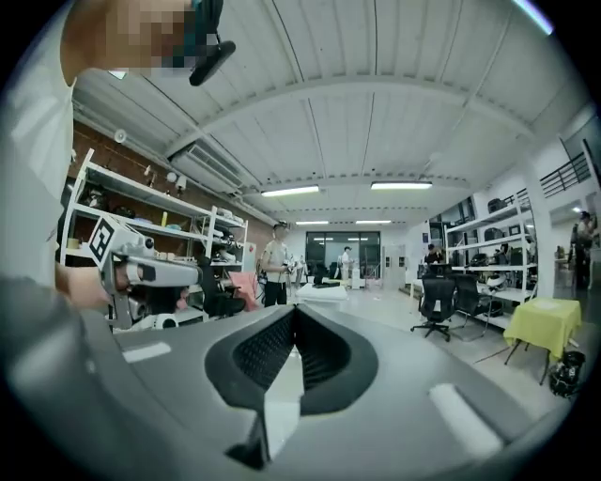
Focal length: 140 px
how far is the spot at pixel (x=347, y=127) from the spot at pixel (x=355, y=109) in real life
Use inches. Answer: They're about 11.7 in apart.
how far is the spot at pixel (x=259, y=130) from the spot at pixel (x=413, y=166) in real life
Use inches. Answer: They're about 111.1 in apart.
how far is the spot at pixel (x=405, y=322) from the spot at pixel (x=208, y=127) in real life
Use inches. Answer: They're about 177.6 in apart.
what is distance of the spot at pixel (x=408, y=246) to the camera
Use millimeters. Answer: Looks like 4614 mm.
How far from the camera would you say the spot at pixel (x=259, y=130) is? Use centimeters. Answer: Around 174.6 cm.
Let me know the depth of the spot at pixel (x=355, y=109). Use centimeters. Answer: Looks like 132.9 cm.
